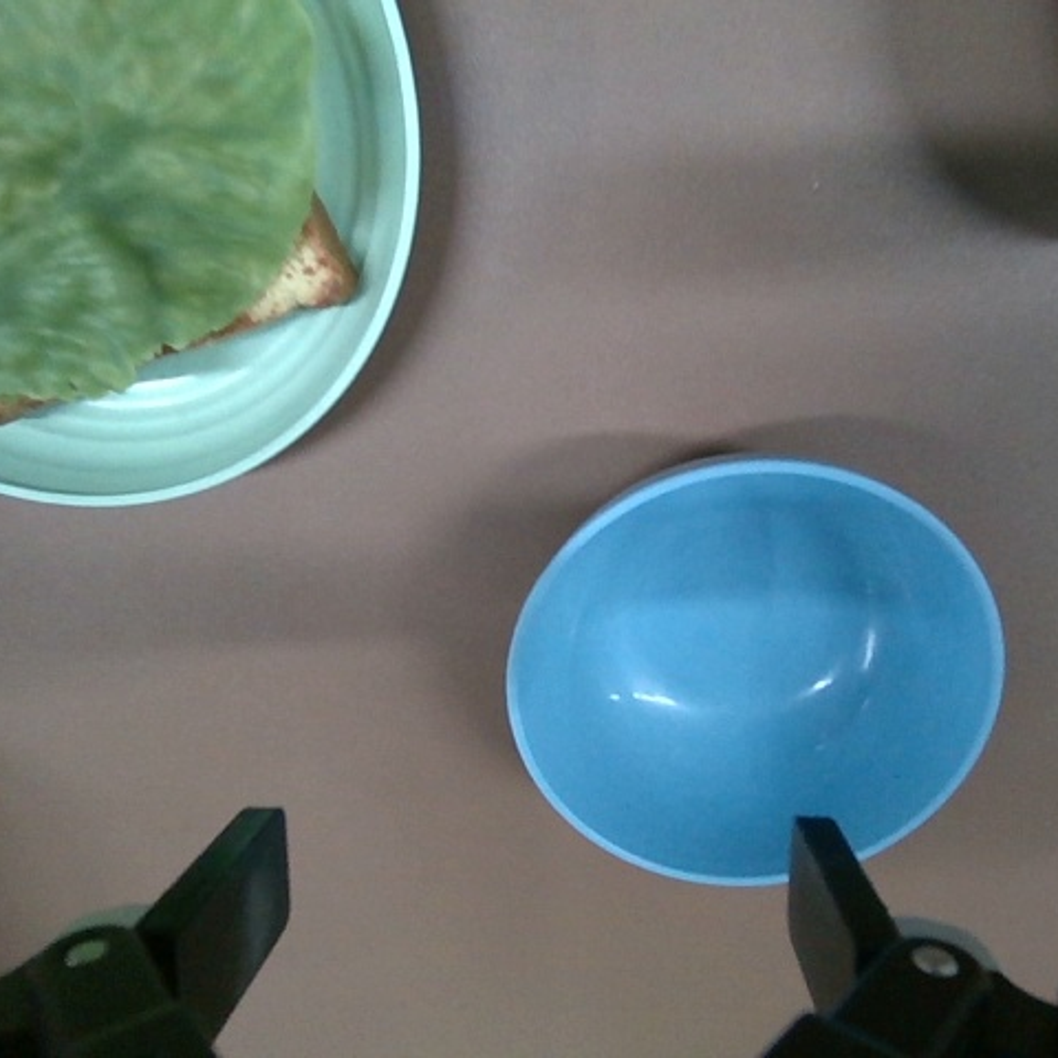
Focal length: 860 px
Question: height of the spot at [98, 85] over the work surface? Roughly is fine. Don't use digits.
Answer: thirty millimetres

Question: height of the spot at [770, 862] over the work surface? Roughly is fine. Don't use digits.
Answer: fifty millimetres

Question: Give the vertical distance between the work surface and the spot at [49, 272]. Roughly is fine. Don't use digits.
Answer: forty-five millimetres

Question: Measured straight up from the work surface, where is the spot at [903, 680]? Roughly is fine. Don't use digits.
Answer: thirty millimetres

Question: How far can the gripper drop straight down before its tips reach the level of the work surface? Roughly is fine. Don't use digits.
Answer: one hundred twenty-nine millimetres

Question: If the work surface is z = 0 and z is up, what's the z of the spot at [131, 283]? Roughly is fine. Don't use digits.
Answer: forty-one millimetres

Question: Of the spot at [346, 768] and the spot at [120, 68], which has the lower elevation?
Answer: the spot at [346, 768]

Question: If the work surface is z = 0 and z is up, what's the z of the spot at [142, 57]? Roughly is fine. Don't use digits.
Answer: thirty millimetres

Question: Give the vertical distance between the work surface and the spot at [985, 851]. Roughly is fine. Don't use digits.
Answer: zero millimetres

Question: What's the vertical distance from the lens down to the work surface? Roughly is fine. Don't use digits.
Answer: two hundred fifty-eight millimetres

